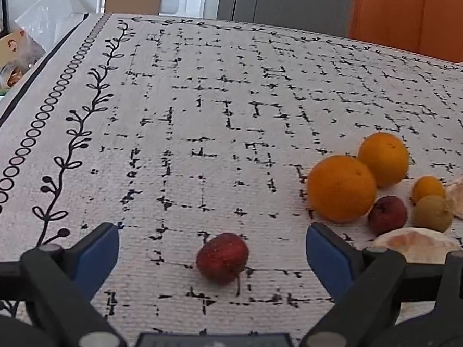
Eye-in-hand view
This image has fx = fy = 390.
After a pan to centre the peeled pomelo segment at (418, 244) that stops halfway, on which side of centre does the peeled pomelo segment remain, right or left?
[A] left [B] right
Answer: [B]
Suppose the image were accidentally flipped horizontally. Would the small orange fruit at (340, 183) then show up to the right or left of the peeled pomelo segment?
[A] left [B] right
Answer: [B]
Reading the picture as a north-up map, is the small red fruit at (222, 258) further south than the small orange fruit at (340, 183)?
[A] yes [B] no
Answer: [A]
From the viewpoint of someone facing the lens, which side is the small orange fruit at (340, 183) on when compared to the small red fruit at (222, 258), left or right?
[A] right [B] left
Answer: [B]
